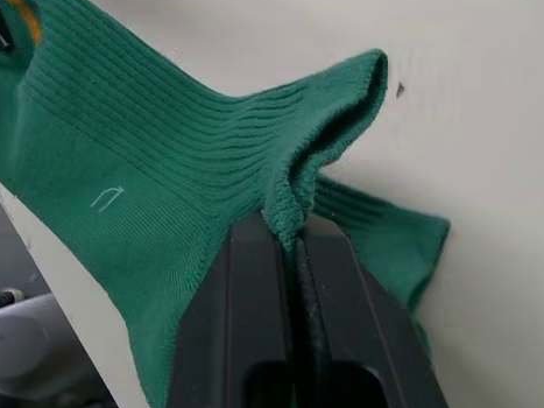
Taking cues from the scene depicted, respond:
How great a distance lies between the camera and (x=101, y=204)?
15.1cm

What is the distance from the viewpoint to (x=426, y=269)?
0.483 feet

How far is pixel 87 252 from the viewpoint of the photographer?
0.152 m

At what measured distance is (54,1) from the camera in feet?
0.474

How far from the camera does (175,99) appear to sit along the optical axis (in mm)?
145

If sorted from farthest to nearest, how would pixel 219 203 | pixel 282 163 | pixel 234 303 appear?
pixel 219 203, pixel 282 163, pixel 234 303

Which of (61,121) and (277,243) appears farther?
(61,121)

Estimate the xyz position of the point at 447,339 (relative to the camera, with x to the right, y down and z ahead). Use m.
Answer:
(0.053, 0.041, 0.143)

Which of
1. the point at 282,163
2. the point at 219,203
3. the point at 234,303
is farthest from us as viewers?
the point at 219,203

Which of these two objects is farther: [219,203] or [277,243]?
[219,203]

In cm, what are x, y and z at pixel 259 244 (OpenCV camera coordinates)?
(-0.2, 0.6, 7.2)

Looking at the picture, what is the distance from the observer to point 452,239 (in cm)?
15.5

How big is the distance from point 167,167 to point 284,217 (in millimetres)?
75

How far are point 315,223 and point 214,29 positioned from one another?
17.6 centimetres

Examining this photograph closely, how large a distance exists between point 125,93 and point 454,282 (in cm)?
12.3

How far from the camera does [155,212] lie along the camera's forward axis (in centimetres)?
14.0

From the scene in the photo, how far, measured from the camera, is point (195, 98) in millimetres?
144

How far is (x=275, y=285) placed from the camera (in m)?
0.066

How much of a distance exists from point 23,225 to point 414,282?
16.4cm

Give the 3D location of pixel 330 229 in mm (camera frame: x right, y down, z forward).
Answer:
(10, 4, 79)

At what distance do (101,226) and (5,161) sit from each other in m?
0.059

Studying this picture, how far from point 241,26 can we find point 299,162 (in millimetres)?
160

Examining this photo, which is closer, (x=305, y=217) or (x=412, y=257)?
(x=305, y=217)
